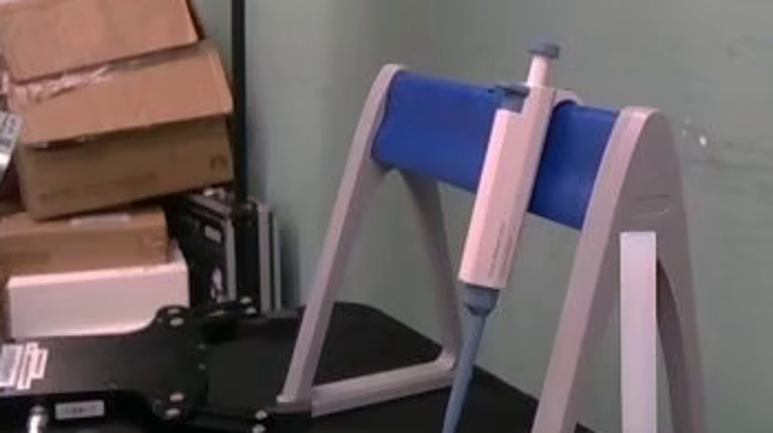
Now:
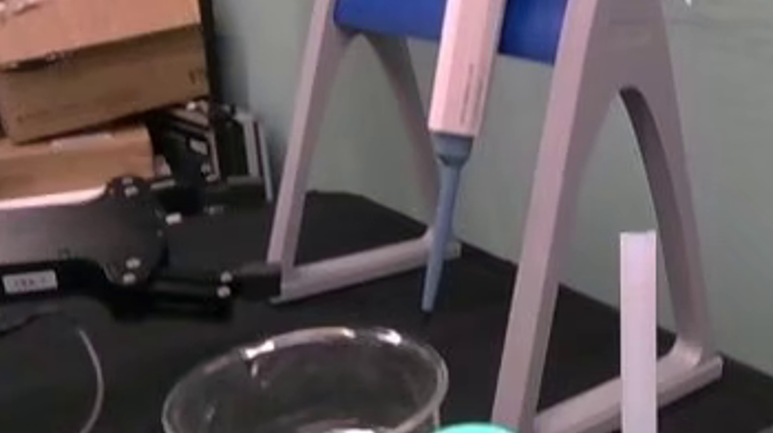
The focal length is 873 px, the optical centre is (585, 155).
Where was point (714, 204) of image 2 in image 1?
[718, 338]
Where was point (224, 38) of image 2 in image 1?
[250, 134]
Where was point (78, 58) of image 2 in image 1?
[106, 141]
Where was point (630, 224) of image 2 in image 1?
hidden
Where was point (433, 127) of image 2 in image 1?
[463, 277]
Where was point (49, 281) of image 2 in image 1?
[97, 410]
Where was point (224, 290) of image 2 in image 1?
[258, 428]
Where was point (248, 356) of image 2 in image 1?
out of view
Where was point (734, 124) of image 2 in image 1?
[741, 263]
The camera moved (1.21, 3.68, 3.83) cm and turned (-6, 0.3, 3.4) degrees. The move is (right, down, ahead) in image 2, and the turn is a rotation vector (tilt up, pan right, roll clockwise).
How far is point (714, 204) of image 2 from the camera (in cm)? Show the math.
Same point in image 1: (718, 338)
Lens distortion: small
Corrected for the turn = (718, 338) rotated by (6, -0.3, -3.4) degrees = (719, 236)
Shift in y = 236 - 204 = 32 px
Pixels from centre = 236 - 155 = 81 px
Depth = (focal length * move down - pixels from centre * move ahead) / shift = (873 * 3.68 - 81 * 3.83) / 32 = (3212.64 - 310.23) / 32 = 2902.41 / 32 = 90.7 cm
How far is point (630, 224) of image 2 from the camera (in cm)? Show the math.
Same point in image 1: hidden, so can't triangulate
Depth by eye ~ 98.5 cm
